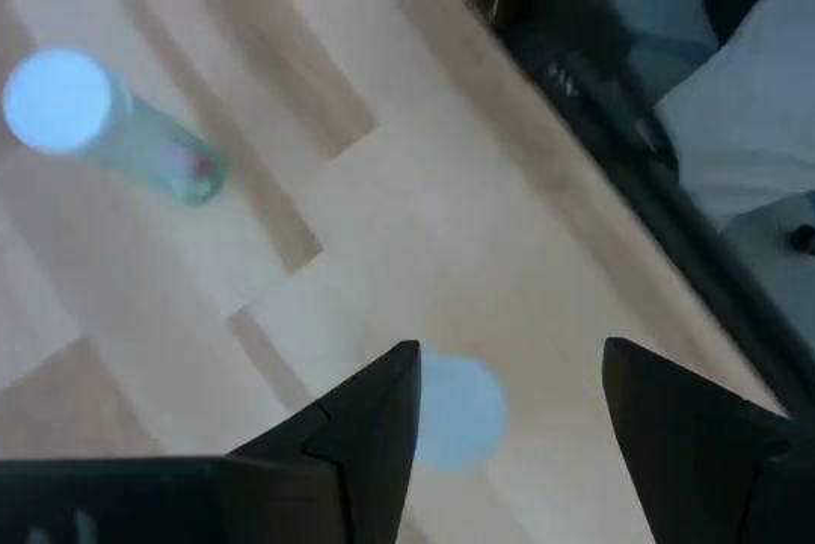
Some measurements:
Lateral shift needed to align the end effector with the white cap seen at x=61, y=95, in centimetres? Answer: Left: 10.9 centimetres.
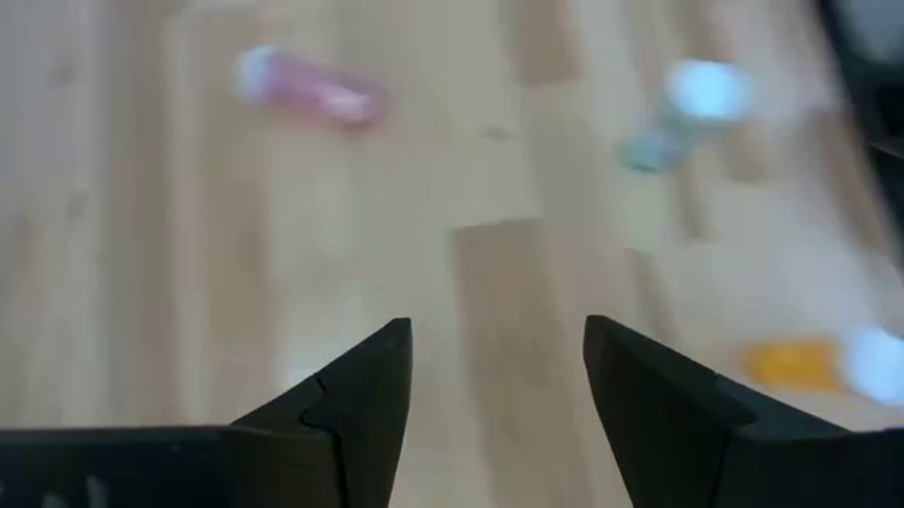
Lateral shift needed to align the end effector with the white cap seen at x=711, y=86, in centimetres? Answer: Right: 9.3 centimetres.
